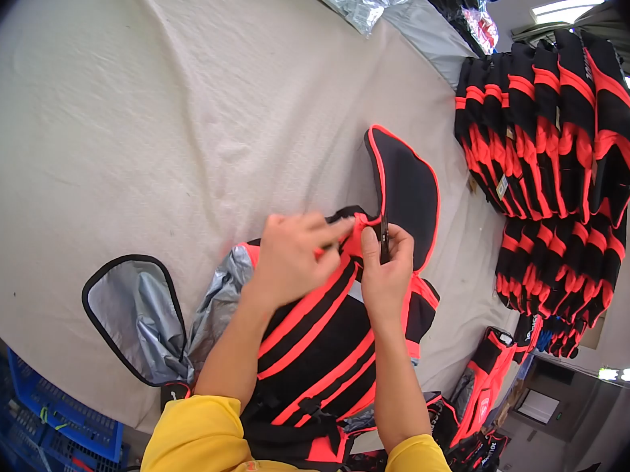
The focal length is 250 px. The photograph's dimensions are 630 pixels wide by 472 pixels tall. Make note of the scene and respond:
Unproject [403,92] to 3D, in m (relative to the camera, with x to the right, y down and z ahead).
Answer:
(0.225, -0.360, 0.512)

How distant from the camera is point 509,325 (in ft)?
2.98

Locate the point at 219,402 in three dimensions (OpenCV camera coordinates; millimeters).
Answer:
(-134, 236, 269)

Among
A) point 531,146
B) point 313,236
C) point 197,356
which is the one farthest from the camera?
point 531,146

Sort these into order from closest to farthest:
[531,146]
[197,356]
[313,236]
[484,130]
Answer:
[313,236] → [197,356] → [531,146] → [484,130]

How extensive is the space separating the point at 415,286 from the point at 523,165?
17.97 inches

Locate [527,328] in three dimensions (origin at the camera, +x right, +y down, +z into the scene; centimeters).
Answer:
(127.5, 55.3, 97.4)

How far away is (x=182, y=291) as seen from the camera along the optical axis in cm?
35.9

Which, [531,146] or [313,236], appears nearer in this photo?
[313,236]

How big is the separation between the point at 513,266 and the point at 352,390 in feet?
2.55

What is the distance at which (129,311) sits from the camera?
0.28 metres

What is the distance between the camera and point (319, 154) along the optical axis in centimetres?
43.7

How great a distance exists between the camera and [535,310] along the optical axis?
704 millimetres

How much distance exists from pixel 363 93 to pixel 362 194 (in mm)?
228

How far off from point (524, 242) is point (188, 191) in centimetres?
105.3

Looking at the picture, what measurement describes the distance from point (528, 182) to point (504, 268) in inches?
15.52

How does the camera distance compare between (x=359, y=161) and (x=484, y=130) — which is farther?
(x=484, y=130)

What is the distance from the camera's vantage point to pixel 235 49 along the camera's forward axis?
352 mm

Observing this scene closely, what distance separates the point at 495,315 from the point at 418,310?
0.62 m

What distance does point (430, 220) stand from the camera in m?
0.53

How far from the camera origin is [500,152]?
0.52 meters

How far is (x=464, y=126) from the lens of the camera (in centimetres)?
58.1

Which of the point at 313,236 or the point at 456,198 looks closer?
the point at 313,236
